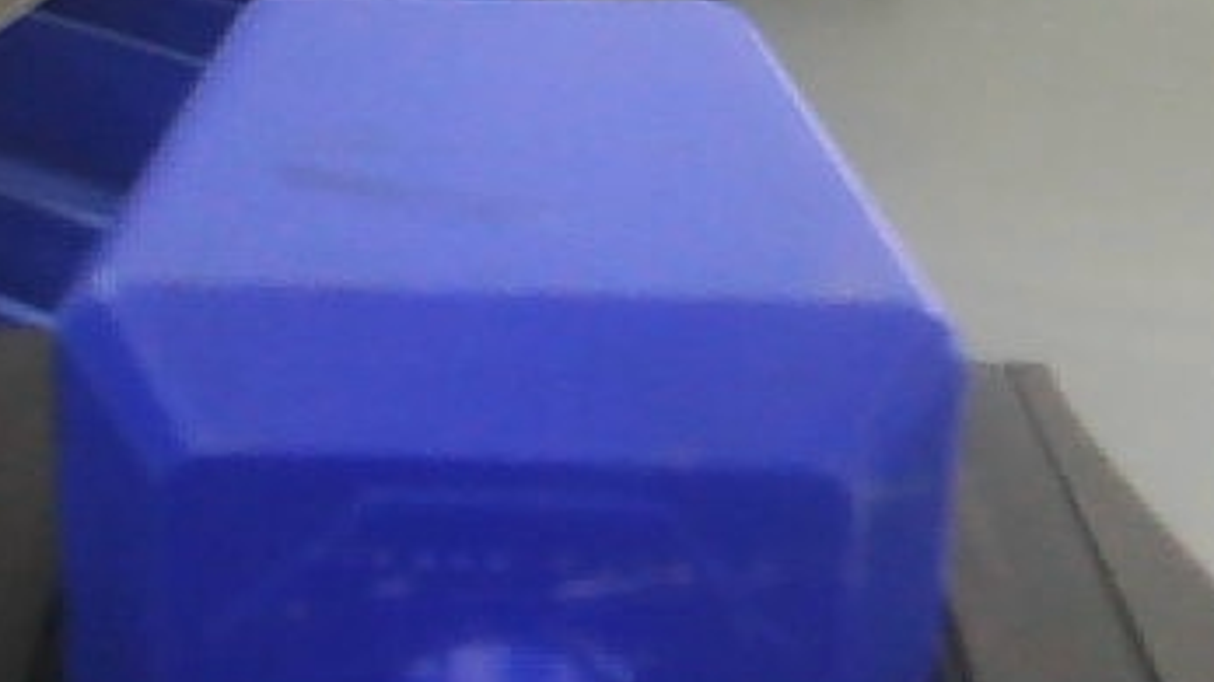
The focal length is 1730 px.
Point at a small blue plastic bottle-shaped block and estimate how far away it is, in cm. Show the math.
Location: (502, 253)
Endpoints: (61, 500), (953, 500)
Size in pixels = 953 - 61 = 892 px
Physical size ≈ 4.3 cm
Distance = focal length * physical size / size in pixels = 1730 * 4.3 / 892 = 8.3 cm
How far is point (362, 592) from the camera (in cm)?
7.8
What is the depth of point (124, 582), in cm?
8.0
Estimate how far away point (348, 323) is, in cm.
8.2
